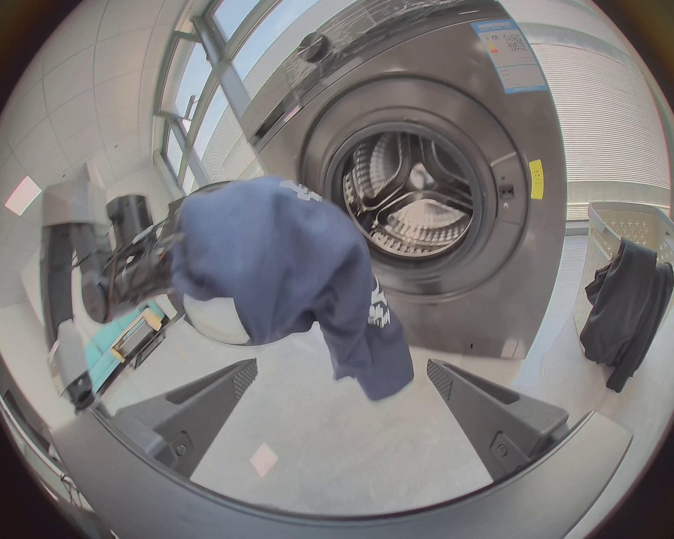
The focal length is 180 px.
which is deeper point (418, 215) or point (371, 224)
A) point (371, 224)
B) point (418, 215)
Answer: A
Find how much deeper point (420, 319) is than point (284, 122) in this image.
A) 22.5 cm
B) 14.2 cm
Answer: B
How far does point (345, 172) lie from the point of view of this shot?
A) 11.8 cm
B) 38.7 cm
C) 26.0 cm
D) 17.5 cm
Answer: B
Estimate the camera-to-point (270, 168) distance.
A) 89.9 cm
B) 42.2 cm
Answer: B
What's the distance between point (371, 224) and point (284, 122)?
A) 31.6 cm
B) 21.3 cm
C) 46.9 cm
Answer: C
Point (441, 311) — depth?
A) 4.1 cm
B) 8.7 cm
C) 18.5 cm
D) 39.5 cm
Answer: D
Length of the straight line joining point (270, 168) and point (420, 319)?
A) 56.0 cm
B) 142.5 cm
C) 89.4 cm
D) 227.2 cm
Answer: A
